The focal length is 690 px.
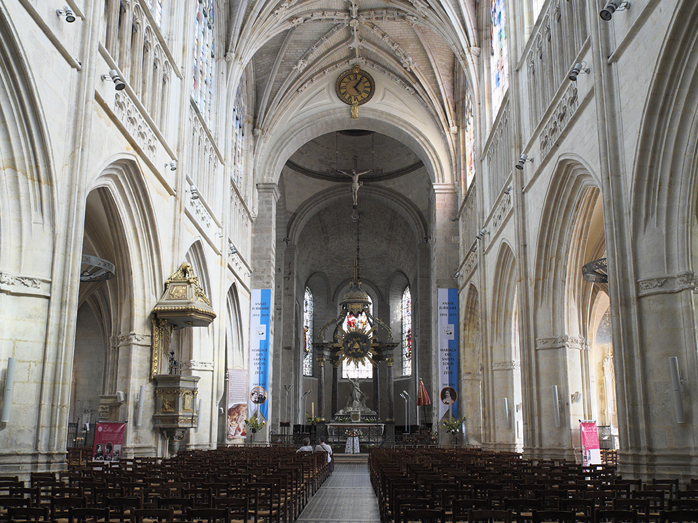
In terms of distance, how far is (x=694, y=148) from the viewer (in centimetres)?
1027

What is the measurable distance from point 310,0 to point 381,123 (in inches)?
281

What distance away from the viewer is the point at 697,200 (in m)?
10.5

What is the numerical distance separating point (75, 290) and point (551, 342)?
34.0 feet

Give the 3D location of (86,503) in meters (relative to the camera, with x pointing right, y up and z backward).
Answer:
(-2.43, -2.23, -6.36)

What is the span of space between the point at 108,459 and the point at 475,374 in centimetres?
1627

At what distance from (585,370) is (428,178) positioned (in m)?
22.5

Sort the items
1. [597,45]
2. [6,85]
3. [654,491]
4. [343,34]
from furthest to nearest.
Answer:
[343,34], [597,45], [6,85], [654,491]

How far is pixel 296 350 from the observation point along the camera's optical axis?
140ft

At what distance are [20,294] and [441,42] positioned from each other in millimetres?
22175

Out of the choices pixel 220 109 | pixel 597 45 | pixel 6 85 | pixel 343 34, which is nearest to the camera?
pixel 6 85

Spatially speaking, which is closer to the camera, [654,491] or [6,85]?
[654,491]

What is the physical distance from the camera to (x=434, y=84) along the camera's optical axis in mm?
29784

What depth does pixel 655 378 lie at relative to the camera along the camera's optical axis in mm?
10516

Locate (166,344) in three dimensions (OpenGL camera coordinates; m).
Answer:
(-4.32, -1.97, -16.32)

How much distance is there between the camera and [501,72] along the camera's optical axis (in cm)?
2169

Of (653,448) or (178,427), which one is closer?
(653,448)

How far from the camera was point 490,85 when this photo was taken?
76.0 feet

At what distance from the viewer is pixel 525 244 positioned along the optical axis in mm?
17404

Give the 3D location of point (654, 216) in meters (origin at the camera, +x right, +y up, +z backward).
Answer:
(4.74, 0.71, -10.84)

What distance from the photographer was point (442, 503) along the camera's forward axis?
21.0 feet

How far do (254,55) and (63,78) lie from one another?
1829cm

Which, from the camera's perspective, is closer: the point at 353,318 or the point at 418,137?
the point at 418,137
